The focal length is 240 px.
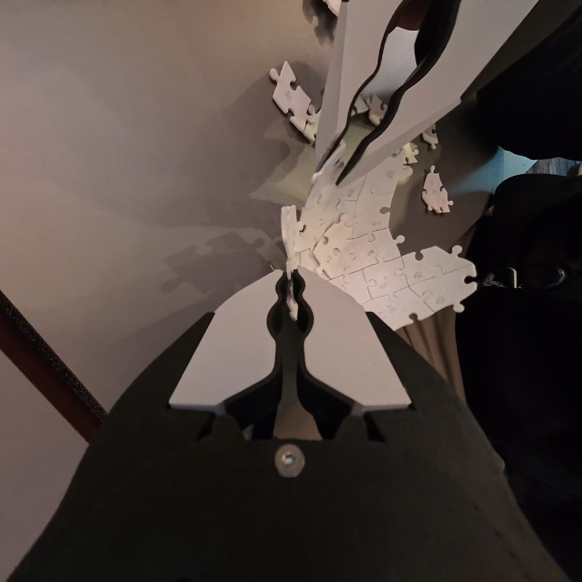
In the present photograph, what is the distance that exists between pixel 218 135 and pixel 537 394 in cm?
36.0

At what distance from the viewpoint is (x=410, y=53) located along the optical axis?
0.241 metres

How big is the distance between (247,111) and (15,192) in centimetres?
12.0

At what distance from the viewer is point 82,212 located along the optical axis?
0.108m

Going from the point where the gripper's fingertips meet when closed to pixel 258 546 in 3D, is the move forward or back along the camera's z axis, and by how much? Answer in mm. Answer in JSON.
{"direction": "back", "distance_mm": 104}

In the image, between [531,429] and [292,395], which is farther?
[531,429]

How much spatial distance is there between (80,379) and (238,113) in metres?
0.162

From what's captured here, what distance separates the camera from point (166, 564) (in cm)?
3.7

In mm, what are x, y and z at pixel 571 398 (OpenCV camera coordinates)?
(255, 97, 222)

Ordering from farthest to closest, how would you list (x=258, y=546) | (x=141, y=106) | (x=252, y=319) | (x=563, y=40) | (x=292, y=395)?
(x=563, y=40)
(x=292, y=395)
(x=141, y=106)
(x=252, y=319)
(x=258, y=546)

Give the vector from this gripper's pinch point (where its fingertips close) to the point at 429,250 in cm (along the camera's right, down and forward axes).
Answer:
(9.6, -1.8, 2.7)

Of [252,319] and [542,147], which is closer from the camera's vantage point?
[252,319]

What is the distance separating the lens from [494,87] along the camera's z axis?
0.904 ft

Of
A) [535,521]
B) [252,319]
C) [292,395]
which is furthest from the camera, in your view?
[535,521]

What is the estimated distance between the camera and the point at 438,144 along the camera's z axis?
0.271 meters

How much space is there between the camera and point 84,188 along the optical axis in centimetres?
10.8

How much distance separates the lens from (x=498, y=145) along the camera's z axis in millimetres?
367

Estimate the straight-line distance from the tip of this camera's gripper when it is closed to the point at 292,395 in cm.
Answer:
8.6

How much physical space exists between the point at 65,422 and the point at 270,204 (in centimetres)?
15.5

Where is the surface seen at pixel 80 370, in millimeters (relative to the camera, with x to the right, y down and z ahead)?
(-93, 35, 108)

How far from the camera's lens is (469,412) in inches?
2.43

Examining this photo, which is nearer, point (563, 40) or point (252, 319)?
point (252, 319)

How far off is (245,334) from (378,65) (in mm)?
126

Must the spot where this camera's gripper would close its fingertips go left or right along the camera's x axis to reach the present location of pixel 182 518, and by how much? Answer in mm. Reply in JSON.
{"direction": "left", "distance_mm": 19}

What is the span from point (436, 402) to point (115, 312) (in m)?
0.132

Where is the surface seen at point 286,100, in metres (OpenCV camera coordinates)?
(-0.003, -0.126, 0.161)

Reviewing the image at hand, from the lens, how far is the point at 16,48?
96mm
